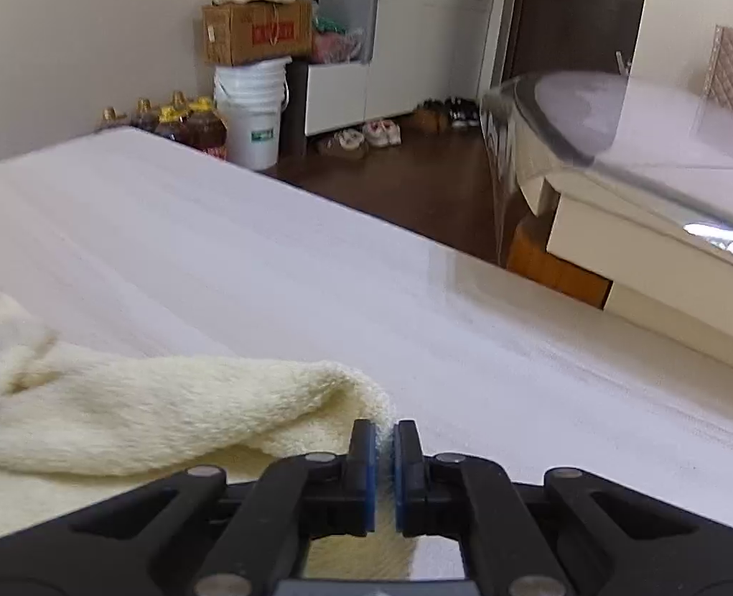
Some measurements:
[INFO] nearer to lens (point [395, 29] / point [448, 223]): Point [448, 223]
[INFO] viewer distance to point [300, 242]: 0.37 metres
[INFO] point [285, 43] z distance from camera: 1.96 metres
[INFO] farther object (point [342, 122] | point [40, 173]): Point [342, 122]
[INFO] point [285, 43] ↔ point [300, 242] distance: 1.90 metres
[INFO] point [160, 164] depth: 0.48 metres
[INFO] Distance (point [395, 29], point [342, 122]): 0.55 metres
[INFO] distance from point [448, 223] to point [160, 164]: 1.57 metres
